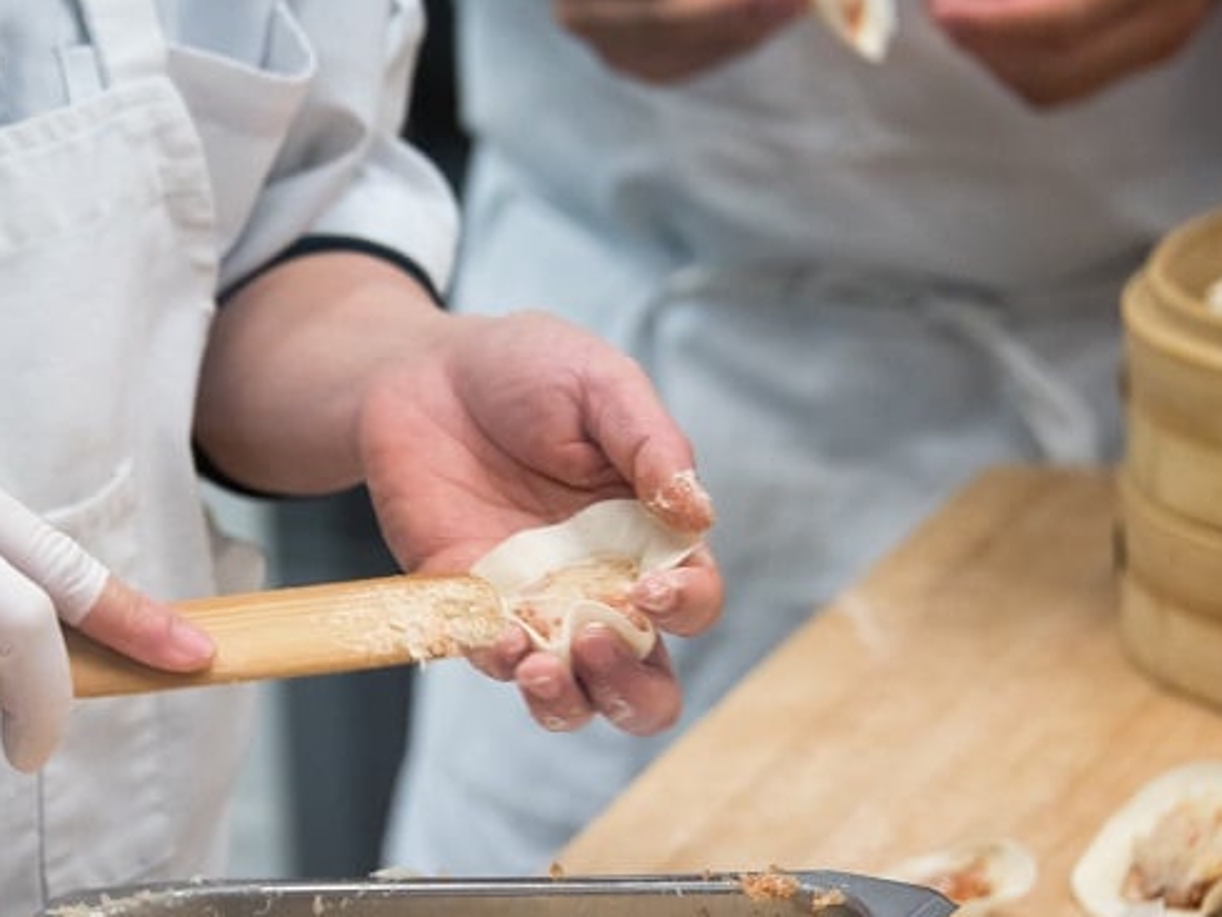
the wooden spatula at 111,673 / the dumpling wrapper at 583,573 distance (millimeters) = 165
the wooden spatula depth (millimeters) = 955
